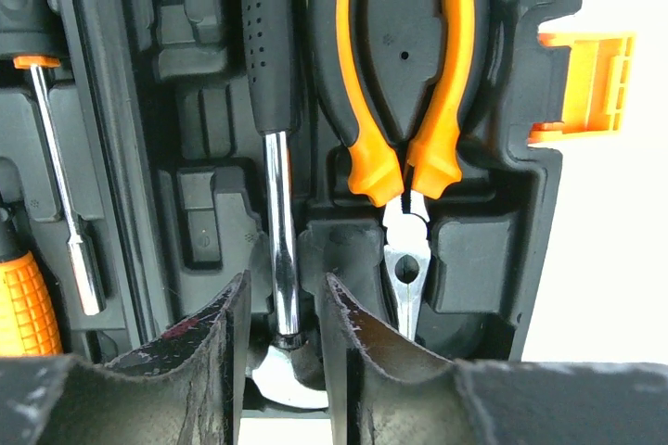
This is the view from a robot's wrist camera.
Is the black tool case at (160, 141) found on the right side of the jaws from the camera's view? no
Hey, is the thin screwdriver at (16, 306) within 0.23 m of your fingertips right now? yes
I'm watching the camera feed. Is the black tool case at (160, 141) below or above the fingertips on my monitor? Above.
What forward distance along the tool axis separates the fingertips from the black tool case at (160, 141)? Roughly 41 mm.
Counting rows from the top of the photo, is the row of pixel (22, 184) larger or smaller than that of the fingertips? Smaller.
